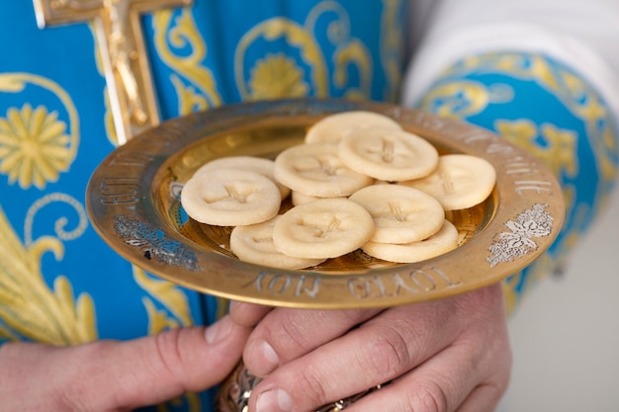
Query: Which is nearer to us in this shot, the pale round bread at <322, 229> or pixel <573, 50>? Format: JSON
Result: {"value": "pale round bread at <322, 229>"}
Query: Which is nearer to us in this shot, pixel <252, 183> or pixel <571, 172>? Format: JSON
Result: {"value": "pixel <252, 183>"}
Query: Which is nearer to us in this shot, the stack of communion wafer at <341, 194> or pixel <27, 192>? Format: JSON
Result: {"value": "stack of communion wafer at <341, 194>"}
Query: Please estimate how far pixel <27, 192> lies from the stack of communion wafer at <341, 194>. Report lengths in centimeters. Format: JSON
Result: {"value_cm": 15.4}
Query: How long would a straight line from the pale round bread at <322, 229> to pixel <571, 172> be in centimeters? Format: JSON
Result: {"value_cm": 21.9}
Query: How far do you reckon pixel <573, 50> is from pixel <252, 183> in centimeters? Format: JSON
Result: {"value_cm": 24.4}
